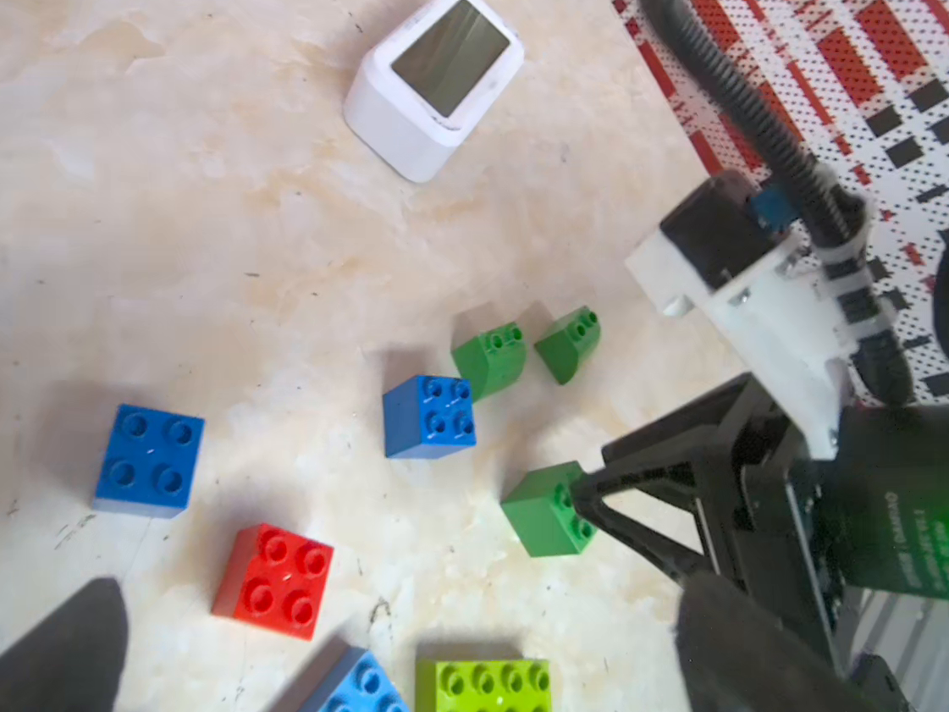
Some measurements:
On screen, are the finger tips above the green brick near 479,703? Yes.
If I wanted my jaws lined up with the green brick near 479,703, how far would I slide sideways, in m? Probably 0.036 meters to the right.
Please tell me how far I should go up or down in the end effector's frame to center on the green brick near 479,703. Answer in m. Move the gripper 0.181 meters down.
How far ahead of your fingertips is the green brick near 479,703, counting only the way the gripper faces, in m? 0.086 meters from the fingertips.
